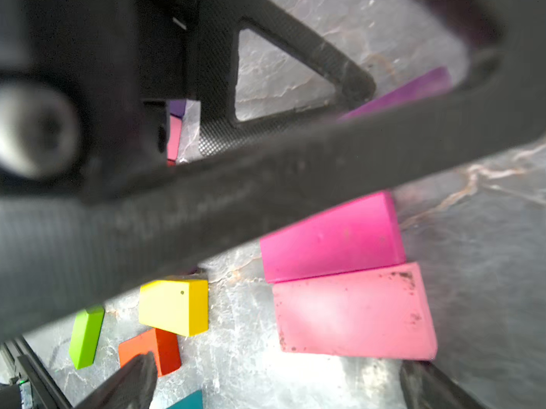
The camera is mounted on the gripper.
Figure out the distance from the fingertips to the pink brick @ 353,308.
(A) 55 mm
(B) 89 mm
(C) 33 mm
(C) 33 mm
